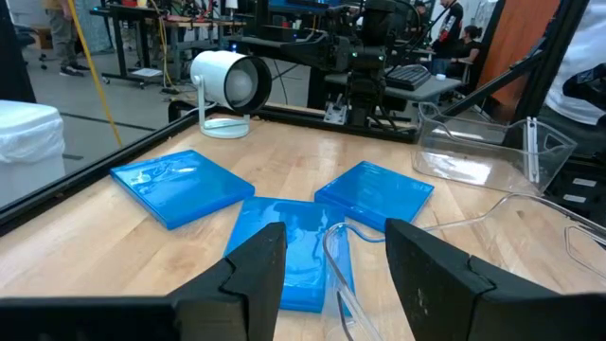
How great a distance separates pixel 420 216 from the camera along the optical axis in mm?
456

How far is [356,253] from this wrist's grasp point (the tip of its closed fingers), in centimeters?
27.6

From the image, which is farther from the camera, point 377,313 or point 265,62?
point 265,62

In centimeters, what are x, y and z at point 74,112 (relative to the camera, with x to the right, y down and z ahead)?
(-218.8, -58.2, 286.8)

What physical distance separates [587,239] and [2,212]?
771 mm

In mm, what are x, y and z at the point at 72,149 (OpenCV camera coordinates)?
(-1781, -188, 2316)

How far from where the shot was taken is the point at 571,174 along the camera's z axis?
2.265 feet

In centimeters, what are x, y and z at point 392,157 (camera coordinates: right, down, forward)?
(18.6, -3.4, 65.4)

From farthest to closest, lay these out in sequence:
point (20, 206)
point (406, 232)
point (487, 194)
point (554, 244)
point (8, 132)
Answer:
1. point (8, 132)
2. point (487, 194)
3. point (554, 244)
4. point (20, 206)
5. point (406, 232)

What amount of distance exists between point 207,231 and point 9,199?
1.412 meters

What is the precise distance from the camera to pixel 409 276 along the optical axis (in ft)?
0.287

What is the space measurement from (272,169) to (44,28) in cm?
548.2

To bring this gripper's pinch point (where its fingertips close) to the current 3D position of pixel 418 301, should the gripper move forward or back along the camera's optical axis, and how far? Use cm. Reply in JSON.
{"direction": "back", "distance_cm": 2.7}

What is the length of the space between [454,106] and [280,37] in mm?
794

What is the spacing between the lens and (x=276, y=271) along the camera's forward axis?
0.087 m

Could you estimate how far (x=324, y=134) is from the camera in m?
0.733

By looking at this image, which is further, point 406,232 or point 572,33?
point 572,33

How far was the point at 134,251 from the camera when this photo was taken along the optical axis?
0.333 m

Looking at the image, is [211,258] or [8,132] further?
[8,132]

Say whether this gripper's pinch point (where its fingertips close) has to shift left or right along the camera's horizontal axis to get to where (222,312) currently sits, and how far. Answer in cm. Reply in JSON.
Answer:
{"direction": "left", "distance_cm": 2.3}

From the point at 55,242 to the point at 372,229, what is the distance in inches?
14.74

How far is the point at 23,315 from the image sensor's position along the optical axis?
35mm

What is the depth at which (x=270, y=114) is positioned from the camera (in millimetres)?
774

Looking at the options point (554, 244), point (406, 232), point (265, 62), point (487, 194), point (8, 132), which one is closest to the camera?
point (406, 232)

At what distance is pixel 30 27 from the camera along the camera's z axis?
4.065 meters

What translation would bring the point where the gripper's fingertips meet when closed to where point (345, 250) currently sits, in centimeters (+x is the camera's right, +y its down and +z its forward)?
(3.6, 7.1, 24.9)

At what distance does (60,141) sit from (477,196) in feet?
5.289
